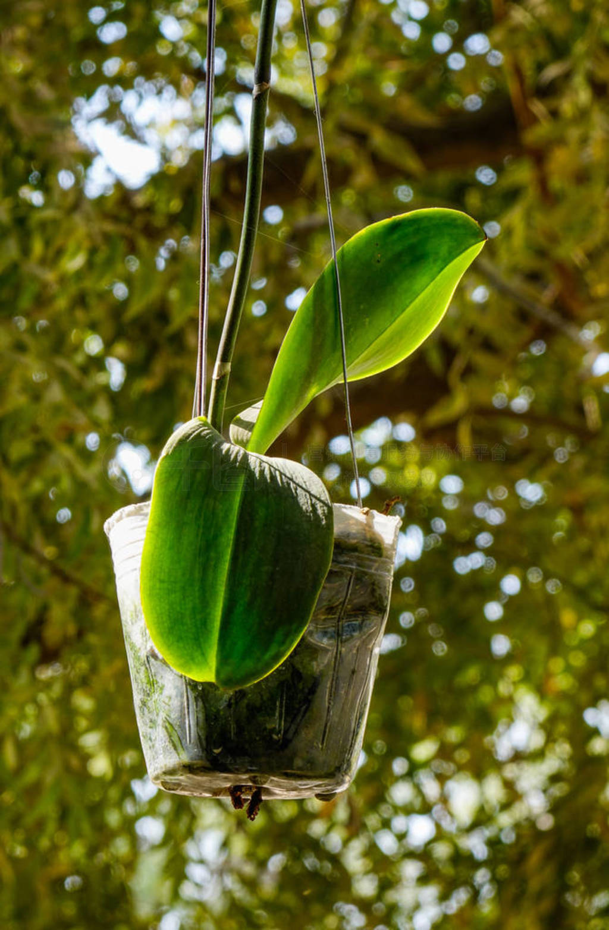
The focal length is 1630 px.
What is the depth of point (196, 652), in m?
0.624
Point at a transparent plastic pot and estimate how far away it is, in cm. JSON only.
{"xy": [278, 707], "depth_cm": 65.7}
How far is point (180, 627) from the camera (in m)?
0.625
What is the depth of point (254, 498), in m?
0.621
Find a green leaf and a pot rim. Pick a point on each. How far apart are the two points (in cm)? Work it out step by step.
Green leaf: at (232, 556), depth ≈ 62.0 cm
Pot rim: at (335, 506), depth ≈ 69.2 cm
Difference across the image ≈ 4.4 cm
Depth difference = 69.2 - 62.0 = 7.2 cm
Straight-line distance = √(difference across the image² + depth difference²) = √(4.4² + 7.2²) = 8.4 cm
